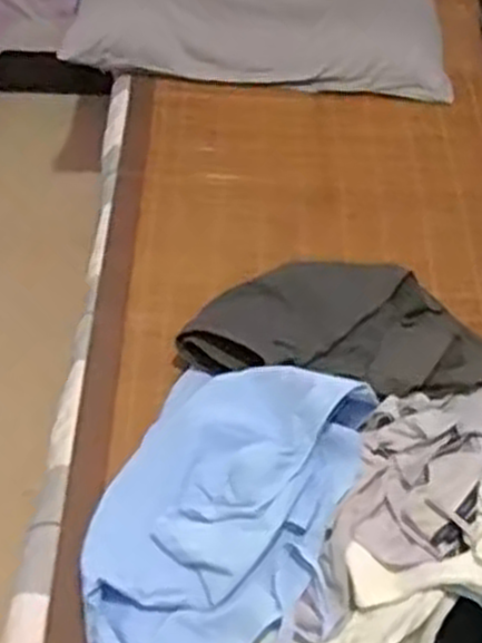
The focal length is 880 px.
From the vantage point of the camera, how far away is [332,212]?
1447 millimetres

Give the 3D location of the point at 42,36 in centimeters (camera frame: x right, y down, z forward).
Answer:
(-48.2, -69.3, 214.7)

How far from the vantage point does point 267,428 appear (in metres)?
0.99

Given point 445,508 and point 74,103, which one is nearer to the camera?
point 445,508

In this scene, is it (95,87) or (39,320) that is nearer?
(39,320)

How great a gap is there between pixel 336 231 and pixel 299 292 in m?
0.28

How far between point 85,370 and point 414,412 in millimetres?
419

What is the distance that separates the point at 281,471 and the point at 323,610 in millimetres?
150

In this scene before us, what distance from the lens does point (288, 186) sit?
1.47 m

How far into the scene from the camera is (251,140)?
1.52 m

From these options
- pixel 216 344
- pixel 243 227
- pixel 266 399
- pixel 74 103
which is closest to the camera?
pixel 266 399

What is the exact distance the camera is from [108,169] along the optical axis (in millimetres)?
1395

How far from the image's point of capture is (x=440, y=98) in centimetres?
160.0

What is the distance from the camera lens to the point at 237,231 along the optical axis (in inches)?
55.00

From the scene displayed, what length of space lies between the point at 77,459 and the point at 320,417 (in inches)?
11.66

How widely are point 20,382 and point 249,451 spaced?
28.83 inches

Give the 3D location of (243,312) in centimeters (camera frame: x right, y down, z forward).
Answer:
(0.3, -1.2, 115.0)

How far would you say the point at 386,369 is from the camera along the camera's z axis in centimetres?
111.3

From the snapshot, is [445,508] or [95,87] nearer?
[445,508]

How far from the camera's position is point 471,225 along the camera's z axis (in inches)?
55.95

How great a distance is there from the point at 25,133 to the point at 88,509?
50.77 inches

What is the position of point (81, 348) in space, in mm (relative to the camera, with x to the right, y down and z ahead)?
(-209, 35, 1169)

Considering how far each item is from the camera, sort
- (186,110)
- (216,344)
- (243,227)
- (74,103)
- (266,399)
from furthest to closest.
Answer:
(74,103)
(186,110)
(243,227)
(216,344)
(266,399)
